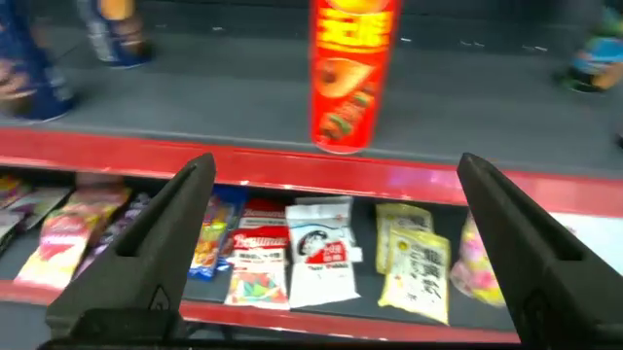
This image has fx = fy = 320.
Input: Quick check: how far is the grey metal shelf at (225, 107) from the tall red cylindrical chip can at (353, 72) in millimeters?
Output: 188 mm
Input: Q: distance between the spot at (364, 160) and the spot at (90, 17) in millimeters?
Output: 399 mm
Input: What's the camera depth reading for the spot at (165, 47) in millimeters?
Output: 519 mm
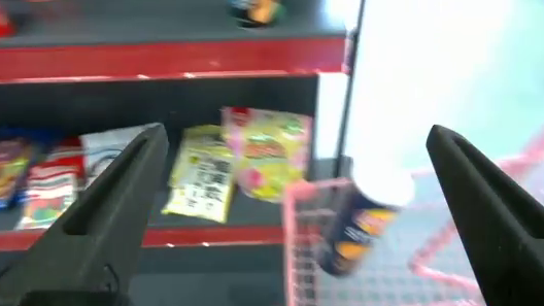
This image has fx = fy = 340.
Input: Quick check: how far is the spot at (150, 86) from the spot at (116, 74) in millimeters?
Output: 420 mm
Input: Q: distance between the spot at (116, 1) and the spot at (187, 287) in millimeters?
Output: 810 mm
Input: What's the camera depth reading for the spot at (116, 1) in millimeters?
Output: 487 mm
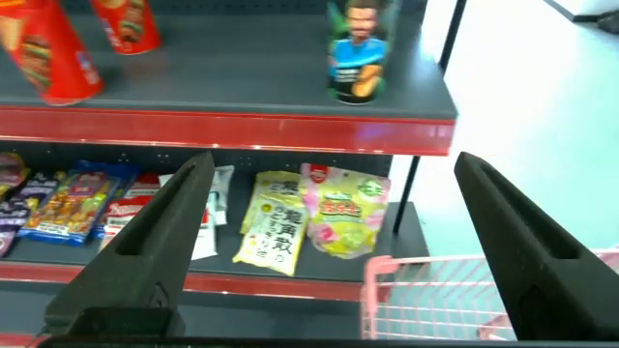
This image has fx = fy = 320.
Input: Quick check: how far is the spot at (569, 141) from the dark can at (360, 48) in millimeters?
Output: 1932 mm
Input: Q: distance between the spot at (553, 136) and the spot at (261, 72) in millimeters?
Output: 1915 mm
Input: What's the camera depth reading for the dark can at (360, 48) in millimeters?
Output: 307 mm
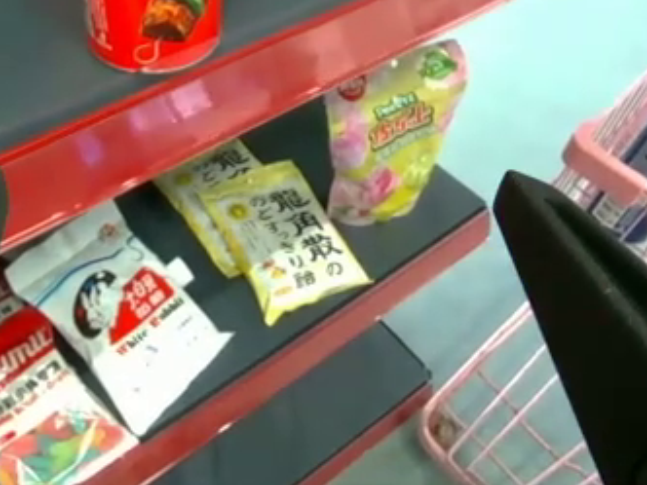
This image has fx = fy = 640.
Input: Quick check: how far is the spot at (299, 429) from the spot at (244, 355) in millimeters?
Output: 407 mm
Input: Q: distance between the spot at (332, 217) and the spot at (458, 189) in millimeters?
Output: 175 mm
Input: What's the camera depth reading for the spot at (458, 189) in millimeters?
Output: 850 mm
